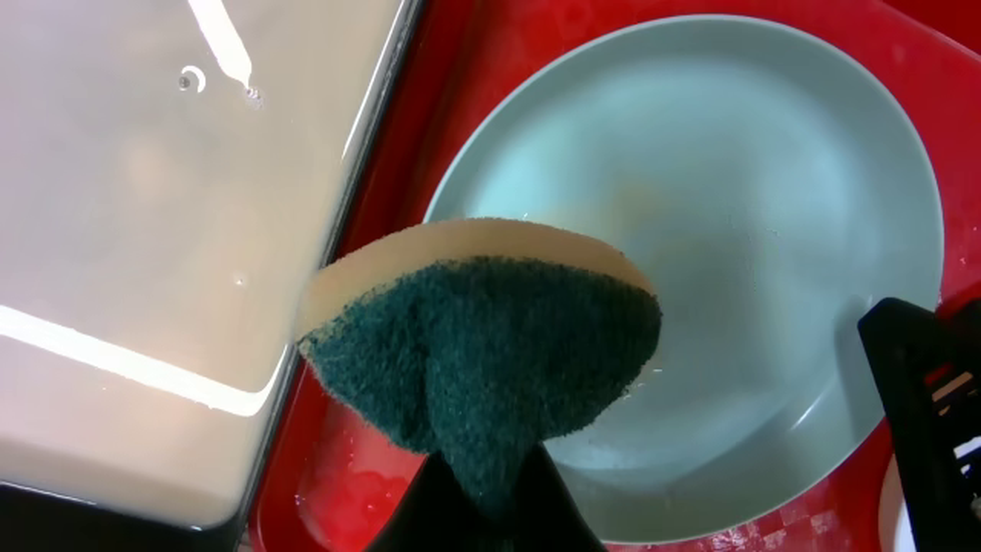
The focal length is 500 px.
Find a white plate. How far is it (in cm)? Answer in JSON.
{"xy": [707, 143], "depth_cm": 17.0}
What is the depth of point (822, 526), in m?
0.22
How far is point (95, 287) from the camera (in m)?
0.17
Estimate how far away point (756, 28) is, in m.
0.15
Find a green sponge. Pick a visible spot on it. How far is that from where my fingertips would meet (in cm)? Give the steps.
Where the fingertips would meet: pixel (486, 453), depth ≈ 9.5 cm
Green sponge: pixel (482, 354), depth ≈ 7.5 cm
Forward = object depth - fingertip depth = 7.5 - 9.5 = -2.0 cm
Right of the fingertips ≈ 0.0 cm
Down from the fingertips ≈ -2.2 cm
Straight-line distance = √(forward² + right² + down²) = √((-2.0)² + 0.0² + (-2.2)²) = 3.0 cm
